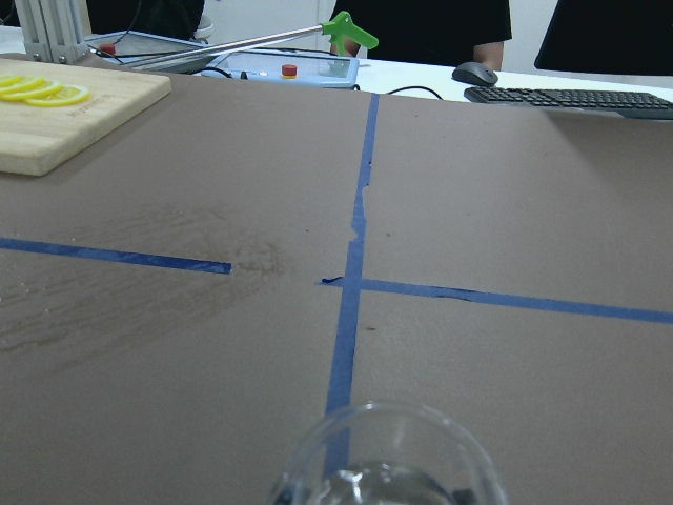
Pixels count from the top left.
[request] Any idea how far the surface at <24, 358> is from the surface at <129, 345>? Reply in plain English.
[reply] A straight line from the surface at <24, 358> to the surface at <129, 345> would be 4.4 cm long.
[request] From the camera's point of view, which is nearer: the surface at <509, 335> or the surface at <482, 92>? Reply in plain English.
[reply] Of the surface at <509, 335> and the surface at <482, 92>, the one in front from the camera's view is the surface at <509, 335>.
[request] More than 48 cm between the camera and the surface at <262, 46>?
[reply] Yep.
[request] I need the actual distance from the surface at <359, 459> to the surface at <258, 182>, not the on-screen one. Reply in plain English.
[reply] A string stretched from the surface at <359, 459> to the surface at <258, 182> would measure 24.9 cm.
